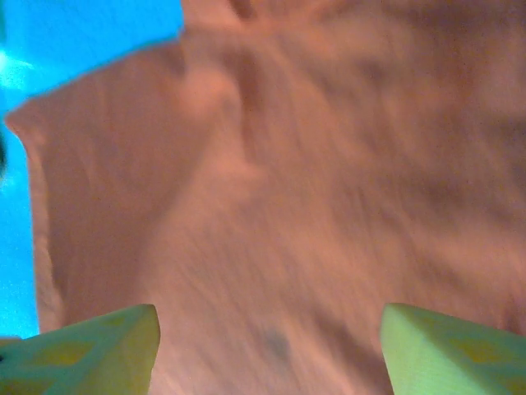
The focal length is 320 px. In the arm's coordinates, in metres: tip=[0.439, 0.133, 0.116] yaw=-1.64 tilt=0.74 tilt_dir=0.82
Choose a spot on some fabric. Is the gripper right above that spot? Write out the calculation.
Fabric: at (289, 169)
Where the gripper would land: (375, 260)
Gap right in the image ≈ -0.053 m
Gap up in the image ≈ 0.052 m
Image right, in the arm's axes = (cos(yaw), sin(yaw)) = (cos(-1.64), sin(-1.64)) = (-0.069, -0.998)
Image up, in the arm's axes = (-sin(yaw), cos(yaw)) = (0.998, -0.069)
Move = gap right · image right + gap up · image up = -0.053 · (-0.069, -0.998) + 0.052 · (0.998, -0.069) = (0.056, 0.049) m
New position = tip + move = (0.439, 0.133) + (0.056, 0.049) = (0.495, 0.182) m
Distance to move = √(0.056² + 0.049²) = 0.074 m
Lined up (within 0.02 m)? 0.074 ≥ 0.02, so no
